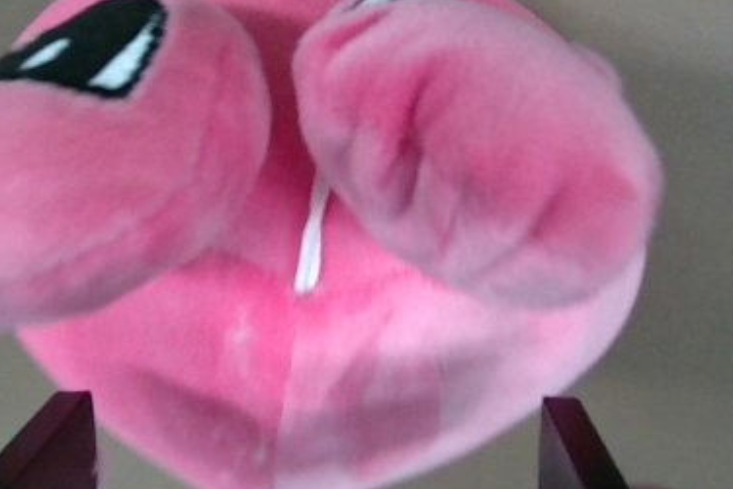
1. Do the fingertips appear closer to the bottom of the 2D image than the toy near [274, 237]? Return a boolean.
true
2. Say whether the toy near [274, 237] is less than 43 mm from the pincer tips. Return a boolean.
false
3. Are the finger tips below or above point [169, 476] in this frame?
above
